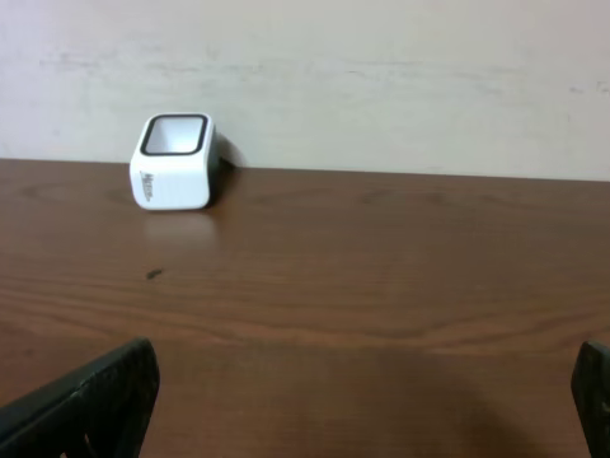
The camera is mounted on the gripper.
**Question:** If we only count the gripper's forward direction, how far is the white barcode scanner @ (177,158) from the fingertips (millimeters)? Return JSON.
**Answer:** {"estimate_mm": 391}

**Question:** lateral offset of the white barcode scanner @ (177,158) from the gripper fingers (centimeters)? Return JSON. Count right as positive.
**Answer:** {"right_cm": -21.5}

